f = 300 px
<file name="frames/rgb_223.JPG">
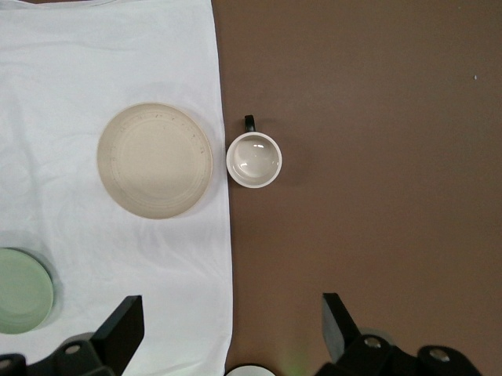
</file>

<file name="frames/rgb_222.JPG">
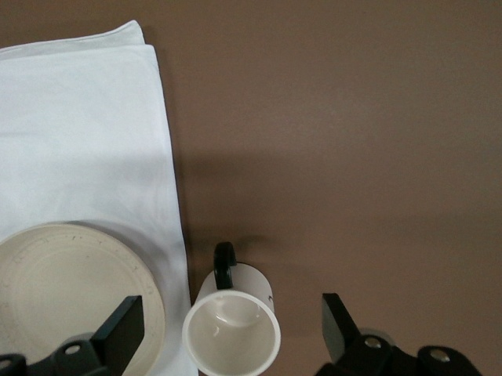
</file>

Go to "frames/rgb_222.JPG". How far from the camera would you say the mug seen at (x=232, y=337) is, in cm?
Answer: about 35.4 cm
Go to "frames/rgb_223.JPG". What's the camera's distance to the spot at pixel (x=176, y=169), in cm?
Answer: about 60.1 cm
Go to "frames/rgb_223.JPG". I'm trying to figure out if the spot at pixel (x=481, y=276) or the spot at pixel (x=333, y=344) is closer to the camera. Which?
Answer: the spot at pixel (x=333, y=344)
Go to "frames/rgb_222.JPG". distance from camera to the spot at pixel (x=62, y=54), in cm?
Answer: about 33.2 cm
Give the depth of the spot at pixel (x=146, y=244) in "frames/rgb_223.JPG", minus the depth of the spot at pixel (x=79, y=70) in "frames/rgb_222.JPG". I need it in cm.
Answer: 28.8 cm
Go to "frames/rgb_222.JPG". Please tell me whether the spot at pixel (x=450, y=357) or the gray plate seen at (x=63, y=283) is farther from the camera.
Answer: the gray plate seen at (x=63, y=283)
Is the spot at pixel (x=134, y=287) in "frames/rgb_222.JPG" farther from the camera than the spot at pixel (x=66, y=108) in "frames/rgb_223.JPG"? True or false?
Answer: false
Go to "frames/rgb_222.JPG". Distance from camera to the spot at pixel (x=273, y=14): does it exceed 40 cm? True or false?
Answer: false
